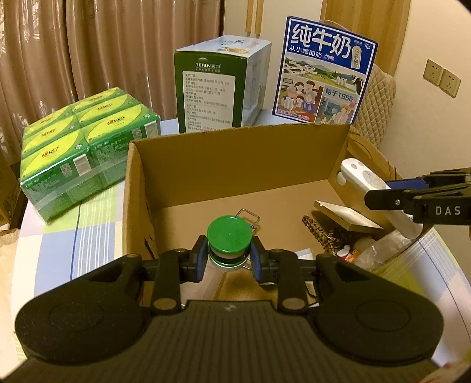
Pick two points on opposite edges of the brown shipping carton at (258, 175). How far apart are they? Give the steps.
True size ≈ 15.7 cm
Opposite edges: (257, 126), (260, 239)
Size in pixels = √((260 − 257)² + (239 − 126)²) = 113 px
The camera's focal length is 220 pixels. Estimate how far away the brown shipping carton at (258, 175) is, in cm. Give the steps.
Distance = focal length × true size ÷ size in pixels = 220 × 15.7 ÷ 113 = 30.6 cm
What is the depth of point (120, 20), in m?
0.83
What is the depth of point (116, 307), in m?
0.05
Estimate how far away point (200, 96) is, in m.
0.35
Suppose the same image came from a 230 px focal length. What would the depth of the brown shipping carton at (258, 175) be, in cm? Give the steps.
Distance = focal length × true size ÷ size in pixels = 230 × 15.7 ÷ 113 = 32.0 cm
